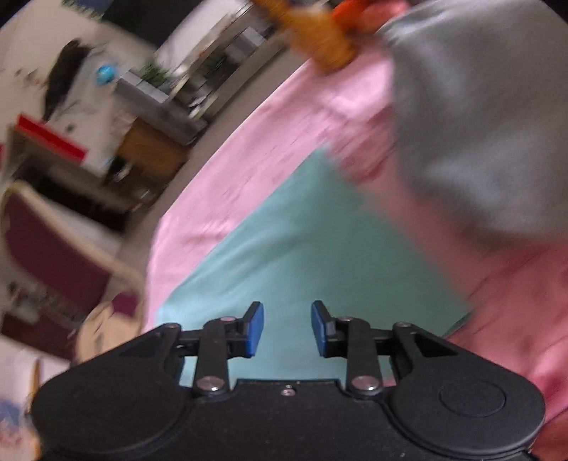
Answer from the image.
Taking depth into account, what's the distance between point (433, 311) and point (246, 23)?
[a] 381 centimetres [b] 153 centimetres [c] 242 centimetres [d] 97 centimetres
c

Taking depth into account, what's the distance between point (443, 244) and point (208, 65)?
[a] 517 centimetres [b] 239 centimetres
b

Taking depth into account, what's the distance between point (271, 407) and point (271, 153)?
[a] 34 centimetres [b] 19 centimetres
a

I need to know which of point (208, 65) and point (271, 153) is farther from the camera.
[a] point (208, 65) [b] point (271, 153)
a

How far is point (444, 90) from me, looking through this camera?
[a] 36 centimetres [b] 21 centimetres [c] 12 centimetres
c

